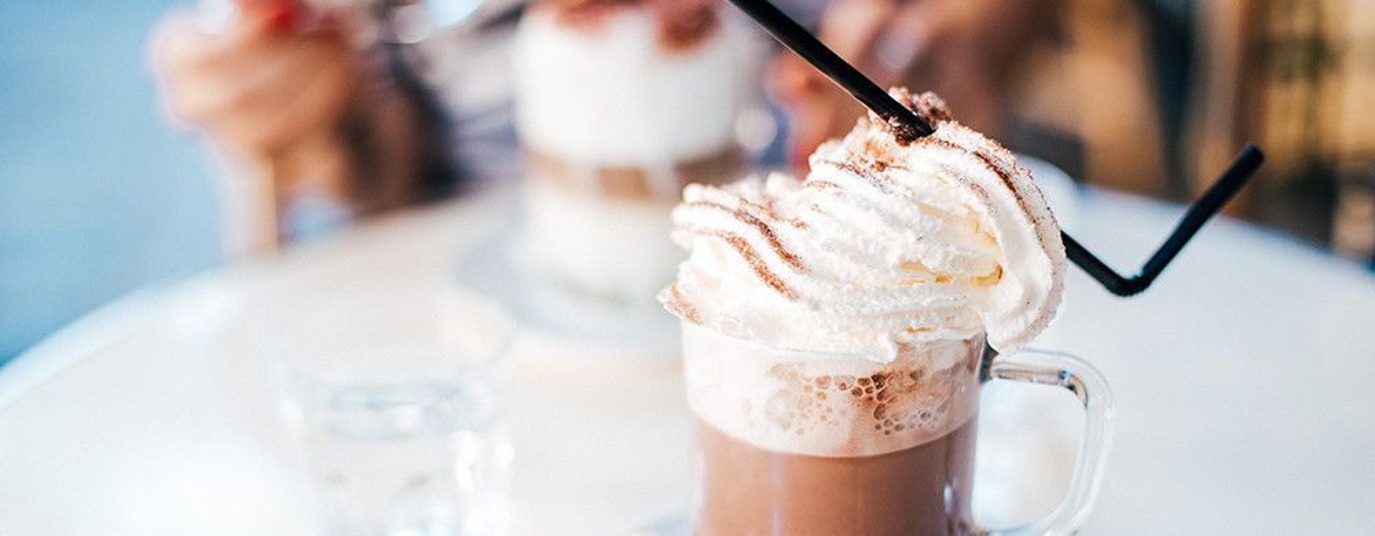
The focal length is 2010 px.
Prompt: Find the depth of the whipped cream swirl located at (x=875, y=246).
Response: 51.2 centimetres

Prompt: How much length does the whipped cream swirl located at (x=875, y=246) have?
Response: 9.8 centimetres

